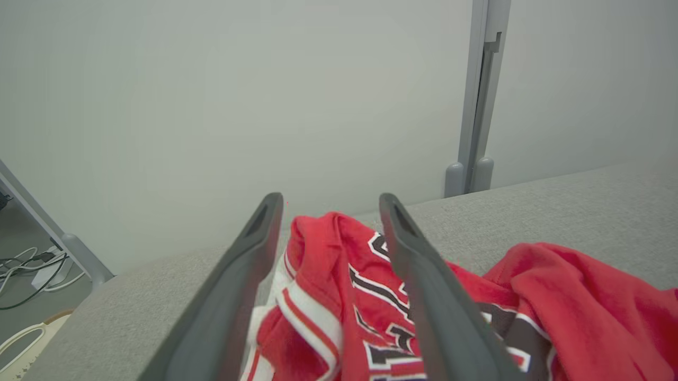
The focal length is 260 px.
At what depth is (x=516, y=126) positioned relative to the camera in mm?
554

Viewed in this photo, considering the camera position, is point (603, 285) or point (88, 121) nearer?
point (603, 285)

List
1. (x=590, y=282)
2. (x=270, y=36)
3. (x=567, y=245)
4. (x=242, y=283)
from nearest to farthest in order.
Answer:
(x=242, y=283) < (x=590, y=282) < (x=567, y=245) < (x=270, y=36)

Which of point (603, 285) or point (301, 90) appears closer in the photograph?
point (603, 285)

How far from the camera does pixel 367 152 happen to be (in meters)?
0.555

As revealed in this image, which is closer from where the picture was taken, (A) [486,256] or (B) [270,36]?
(A) [486,256]

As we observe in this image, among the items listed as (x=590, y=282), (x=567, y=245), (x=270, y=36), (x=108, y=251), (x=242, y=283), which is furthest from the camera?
(x=108, y=251)

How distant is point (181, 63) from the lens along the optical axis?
0.435 m

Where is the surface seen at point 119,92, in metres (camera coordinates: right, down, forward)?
(-0.387, -0.167, 0.450)

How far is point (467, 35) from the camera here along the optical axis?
1.474ft

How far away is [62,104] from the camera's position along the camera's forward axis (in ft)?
1.477

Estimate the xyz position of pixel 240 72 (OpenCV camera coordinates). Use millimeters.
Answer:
(-169, -198, 451)

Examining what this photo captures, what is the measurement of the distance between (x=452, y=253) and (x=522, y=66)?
0.453 metres

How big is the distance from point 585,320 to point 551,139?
61.3 centimetres

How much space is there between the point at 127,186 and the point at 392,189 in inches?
23.12

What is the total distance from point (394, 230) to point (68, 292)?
1.221 m

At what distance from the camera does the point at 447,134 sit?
1.795ft

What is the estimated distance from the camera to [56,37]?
1.289ft

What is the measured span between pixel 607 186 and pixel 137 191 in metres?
0.798

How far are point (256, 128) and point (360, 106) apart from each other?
0.680 ft

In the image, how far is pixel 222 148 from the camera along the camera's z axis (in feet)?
1.726

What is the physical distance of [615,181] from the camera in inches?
11.35

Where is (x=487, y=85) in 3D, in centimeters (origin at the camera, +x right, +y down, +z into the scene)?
(29.8, -20.0, 50.8)
